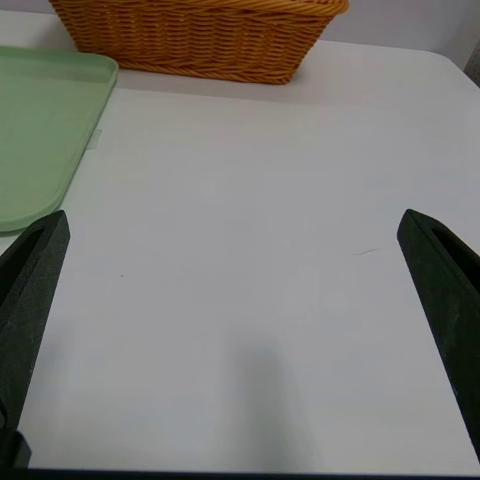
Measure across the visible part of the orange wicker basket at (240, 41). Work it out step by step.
True size ≈ 23.6 cm
Edge pixels: (75, 42), (315, 42)
Apparent size = 315 − 75 = 240 px
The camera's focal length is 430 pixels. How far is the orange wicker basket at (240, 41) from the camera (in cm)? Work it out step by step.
Depth = focal length × true size ÷ apparent size = 430 × 23.6 ÷ 240 = 42.3 cm
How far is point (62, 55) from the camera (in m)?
0.438
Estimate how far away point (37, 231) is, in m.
0.107
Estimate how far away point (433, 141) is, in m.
0.386
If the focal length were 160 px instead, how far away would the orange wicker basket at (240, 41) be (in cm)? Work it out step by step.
Depth = focal length × true size ÷ apparent size = 160 × 23.6 ÷ 240 = 15.7 cm
